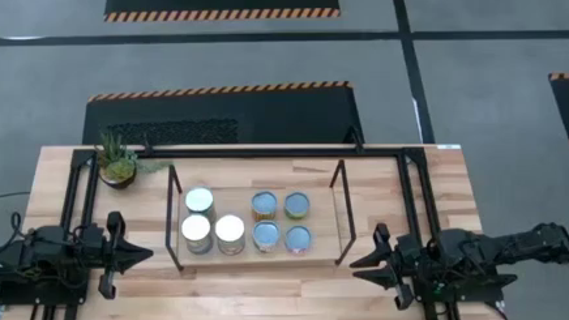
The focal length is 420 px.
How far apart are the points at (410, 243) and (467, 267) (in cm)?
13.0
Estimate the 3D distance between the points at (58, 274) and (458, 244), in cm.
82.1
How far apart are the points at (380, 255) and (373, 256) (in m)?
0.015
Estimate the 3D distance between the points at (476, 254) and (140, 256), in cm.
69.1
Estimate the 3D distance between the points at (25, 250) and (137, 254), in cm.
23.0
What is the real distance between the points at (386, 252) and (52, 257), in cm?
67.3
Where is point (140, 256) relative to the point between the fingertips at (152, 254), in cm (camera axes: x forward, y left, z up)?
-1.3, 2.2, -0.4
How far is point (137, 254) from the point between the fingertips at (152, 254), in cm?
3.0
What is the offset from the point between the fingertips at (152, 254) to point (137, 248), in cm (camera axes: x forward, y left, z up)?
-0.4, 2.9, 1.1
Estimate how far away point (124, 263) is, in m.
0.881
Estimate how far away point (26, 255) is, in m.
0.854
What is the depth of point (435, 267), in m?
0.844
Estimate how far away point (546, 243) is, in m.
0.860
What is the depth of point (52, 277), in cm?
90.2
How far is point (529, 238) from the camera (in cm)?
86.6
